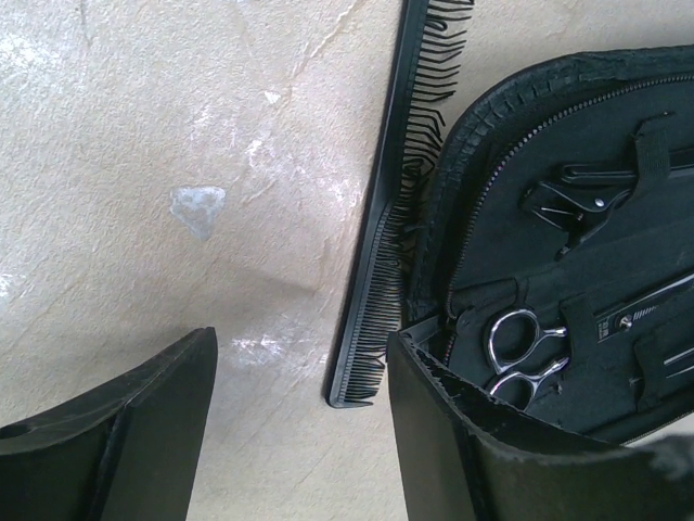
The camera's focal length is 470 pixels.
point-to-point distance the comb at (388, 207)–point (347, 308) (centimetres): 4.0
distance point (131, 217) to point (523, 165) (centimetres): 12.0
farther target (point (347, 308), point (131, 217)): point (347, 308)
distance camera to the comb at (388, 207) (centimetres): 16.9
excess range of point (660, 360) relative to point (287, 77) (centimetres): 9.7
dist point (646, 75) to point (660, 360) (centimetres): 16.0
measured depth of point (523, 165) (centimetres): 14.7
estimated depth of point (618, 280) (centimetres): 21.6
